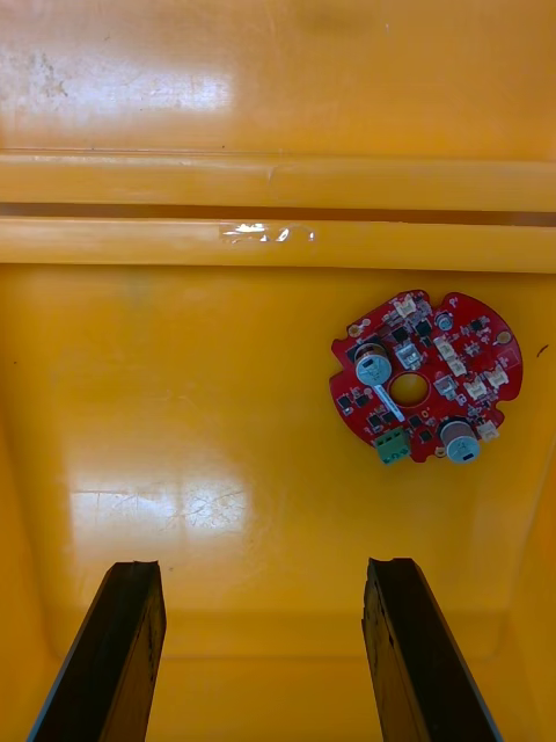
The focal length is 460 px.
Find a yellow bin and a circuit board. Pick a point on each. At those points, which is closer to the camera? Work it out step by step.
Yellow bin: pixel (182, 240), depth ≈ 14.9 cm
Circuit board: pixel (466, 359), depth ≈ 21.7 cm
Comparison: 14.9 < 21.7
Answer: yellow bin
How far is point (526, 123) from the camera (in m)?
0.195
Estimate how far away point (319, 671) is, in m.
0.298
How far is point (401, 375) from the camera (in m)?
0.229
